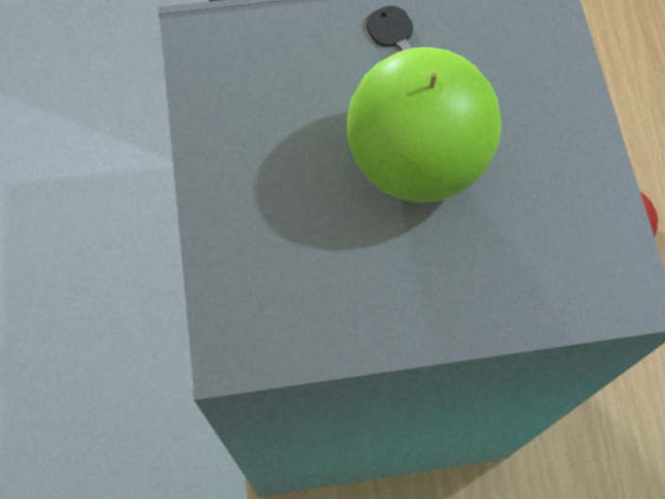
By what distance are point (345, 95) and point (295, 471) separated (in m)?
0.365

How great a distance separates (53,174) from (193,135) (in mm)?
1515

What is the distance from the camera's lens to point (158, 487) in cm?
164.3

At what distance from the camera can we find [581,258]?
45.9 cm

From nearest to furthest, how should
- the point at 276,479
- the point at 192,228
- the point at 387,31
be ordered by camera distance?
the point at 192,228
the point at 387,31
the point at 276,479

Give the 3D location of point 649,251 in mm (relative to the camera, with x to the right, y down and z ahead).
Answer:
(173, 1, 461)

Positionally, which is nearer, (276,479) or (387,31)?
(387,31)

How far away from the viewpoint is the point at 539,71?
50.4cm

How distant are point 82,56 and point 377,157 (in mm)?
1755

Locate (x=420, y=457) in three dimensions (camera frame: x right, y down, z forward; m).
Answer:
(0.079, 0.188, 0.762)

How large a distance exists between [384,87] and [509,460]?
22.39 inches

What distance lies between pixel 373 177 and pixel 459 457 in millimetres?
448

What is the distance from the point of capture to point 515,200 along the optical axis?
472 mm

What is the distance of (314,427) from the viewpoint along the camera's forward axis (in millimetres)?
546

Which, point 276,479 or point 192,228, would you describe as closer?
point 192,228

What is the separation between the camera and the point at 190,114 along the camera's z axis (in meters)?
0.490

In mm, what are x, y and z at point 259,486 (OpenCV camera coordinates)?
(-67, 218, 777)

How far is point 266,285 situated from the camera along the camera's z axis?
451 mm

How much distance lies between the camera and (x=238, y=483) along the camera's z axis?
5.404ft

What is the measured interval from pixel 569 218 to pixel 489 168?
5.2 centimetres

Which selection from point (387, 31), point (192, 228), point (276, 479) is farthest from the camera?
point (276, 479)

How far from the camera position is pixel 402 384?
0.467m
